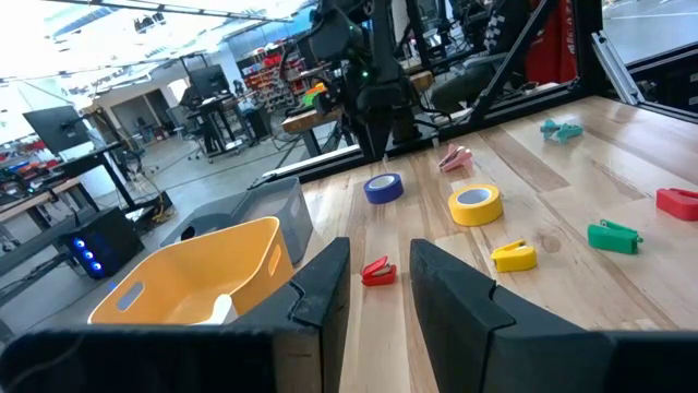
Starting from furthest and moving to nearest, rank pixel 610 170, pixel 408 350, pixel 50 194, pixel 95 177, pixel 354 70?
pixel 95 177 > pixel 50 194 > pixel 354 70 > pixel 610 170 > pixel 408 350

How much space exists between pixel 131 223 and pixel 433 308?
4.15 m

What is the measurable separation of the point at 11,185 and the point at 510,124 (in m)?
4.18

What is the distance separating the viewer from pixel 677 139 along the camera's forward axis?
1.469ft

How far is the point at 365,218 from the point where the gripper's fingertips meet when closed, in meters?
0.43

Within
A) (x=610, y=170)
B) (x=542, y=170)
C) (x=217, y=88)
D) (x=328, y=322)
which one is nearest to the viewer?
(x=328, y=322)

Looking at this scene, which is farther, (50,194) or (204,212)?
(50,194)

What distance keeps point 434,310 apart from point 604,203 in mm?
392

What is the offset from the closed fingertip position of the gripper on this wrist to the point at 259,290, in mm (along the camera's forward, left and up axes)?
(233, 100, -70)

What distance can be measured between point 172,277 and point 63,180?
3682mm

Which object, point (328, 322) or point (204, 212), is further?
point (204, 212)

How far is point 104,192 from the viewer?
3792mm

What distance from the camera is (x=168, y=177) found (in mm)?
4623

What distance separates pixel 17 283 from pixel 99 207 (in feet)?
2.80

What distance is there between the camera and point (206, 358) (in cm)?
3.5

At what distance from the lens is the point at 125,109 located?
179.32 inches

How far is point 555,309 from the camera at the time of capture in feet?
0.93

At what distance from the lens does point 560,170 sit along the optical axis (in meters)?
0.47

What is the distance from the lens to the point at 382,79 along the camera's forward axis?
553mm

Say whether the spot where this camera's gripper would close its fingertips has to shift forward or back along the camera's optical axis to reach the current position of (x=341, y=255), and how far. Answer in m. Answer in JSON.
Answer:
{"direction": "back", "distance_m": 0.019}

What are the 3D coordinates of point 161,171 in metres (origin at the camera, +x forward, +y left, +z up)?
(4.639, 2.502, 0.365)

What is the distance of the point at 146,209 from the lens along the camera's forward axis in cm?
378.0

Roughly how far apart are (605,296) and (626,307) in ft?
0.05

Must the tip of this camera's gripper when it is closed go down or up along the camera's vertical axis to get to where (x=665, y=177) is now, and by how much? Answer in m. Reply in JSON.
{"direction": "up", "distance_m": 0.043}

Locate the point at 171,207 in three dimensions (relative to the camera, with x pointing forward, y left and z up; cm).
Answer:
(393.8, 201.2, -9.4)

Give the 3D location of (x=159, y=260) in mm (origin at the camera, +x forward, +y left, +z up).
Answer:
(471, 257, -82)

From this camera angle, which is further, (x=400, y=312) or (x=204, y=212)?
(x=204, y=212)
